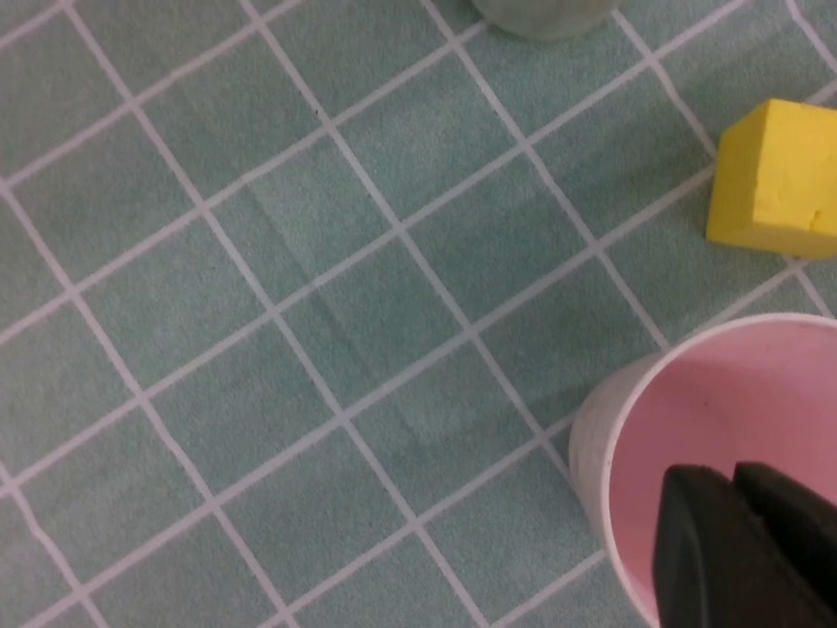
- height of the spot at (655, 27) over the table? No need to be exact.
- 0 cm
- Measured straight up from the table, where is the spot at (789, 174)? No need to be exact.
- 4 cm
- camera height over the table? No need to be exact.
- 26 cm
